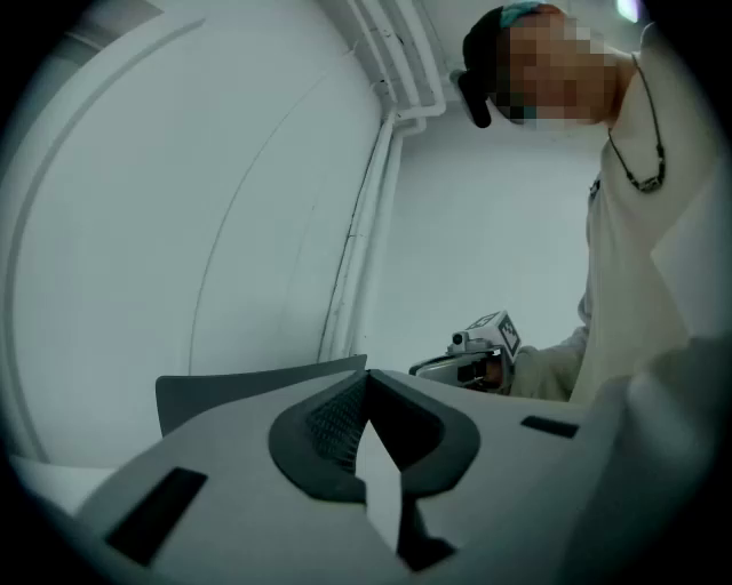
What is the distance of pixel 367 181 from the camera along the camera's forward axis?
3.013ft

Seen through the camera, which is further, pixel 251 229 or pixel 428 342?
pixel 428 342

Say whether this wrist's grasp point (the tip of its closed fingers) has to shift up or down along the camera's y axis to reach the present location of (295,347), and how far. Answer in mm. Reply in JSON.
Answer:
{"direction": "down", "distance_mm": 176}

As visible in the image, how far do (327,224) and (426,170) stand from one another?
2.748 feet

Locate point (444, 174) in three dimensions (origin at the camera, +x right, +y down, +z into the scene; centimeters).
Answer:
(50.2, -74.6, 95.3)

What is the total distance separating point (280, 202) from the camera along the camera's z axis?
0.50m

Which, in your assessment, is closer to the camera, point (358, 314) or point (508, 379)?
point (508, 379)

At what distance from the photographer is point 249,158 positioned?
370 millimetres

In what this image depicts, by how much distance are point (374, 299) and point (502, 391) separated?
2.466ft

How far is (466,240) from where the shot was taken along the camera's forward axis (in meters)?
0.82

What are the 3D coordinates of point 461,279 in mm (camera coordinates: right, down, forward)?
(463, -44, 788)

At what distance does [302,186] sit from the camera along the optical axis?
1.857 ft

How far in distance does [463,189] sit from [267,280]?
1125 mm

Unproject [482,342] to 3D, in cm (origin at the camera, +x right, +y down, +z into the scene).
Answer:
(16.4, 7.7, 21.5)

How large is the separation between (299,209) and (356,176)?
19.45 inches

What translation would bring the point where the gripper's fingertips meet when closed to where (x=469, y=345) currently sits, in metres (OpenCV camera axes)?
(0.143, 0.031, 0.117)

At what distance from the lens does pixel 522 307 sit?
0.64m

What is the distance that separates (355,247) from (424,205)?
52.7 centimetres

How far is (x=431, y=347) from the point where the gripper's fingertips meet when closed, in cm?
76.3

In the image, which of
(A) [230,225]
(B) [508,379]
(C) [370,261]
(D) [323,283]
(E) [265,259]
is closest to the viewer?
(B) [508,379]

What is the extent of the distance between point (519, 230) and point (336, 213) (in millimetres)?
934

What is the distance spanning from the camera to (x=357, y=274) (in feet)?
2.70

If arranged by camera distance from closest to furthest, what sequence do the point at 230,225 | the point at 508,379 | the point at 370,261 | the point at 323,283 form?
the point at 508,379 → the point at 230,225 → the point at 323,283 → the point at 370,261

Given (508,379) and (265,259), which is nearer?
(508,379)

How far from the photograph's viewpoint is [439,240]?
87.8 centimetres

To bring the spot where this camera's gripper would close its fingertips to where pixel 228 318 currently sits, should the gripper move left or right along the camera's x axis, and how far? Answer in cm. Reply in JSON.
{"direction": "left", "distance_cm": 38.0}

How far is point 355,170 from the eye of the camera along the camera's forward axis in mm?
855
